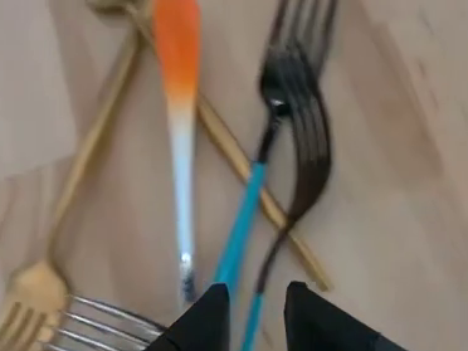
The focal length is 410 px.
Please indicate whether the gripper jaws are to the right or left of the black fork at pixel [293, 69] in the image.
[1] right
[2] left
2
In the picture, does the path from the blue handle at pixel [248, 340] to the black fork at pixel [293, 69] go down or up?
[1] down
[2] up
2
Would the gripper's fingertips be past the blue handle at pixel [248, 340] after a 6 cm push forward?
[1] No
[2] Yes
2
